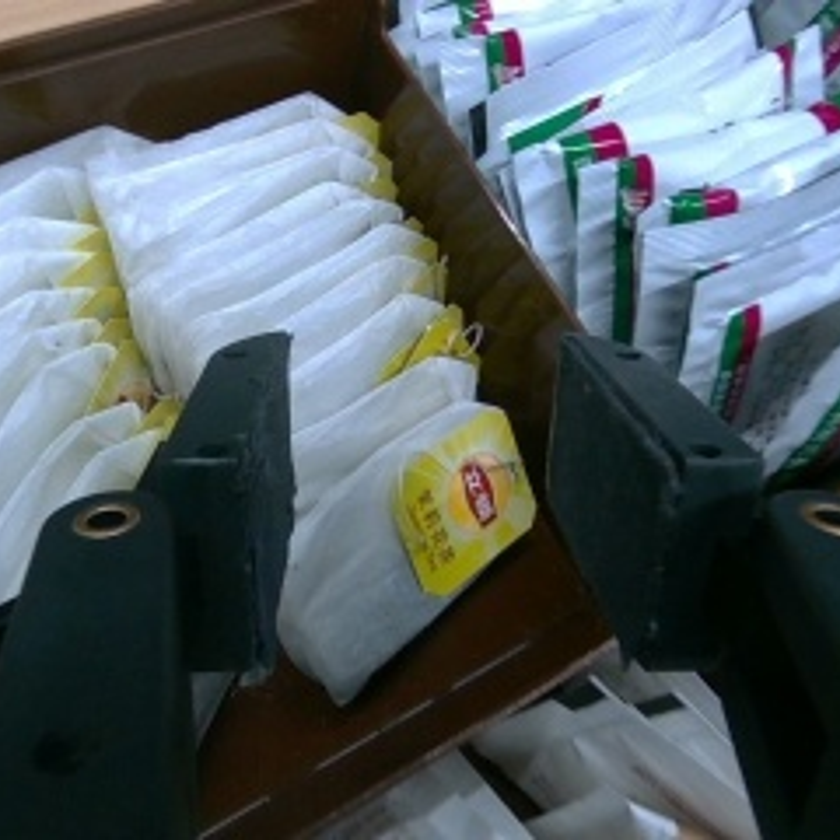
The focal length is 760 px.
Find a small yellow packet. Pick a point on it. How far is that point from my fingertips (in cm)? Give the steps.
Where the fingertips would meet: at (439, 433), depth ≈ 11.2 cm
Small yellow packet: at (467, 498), depth ≈ 14.4 cm
Forward = object depth − fingertip depth = 14.4 − 11.2 = 3.2 cm
Right of the fingertips ≈ 0.8 cm
Down from the fingertips ≈ 1.3 cm
Distance = √(forward² + right² + down²) = √(3.2² + 0.8² + 1.3²) = 3.5 cm
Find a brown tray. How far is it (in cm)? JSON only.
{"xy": [162, 68], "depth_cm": 14.1}
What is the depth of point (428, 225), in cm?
16.0
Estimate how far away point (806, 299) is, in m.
0.14
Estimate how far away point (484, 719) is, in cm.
10.8
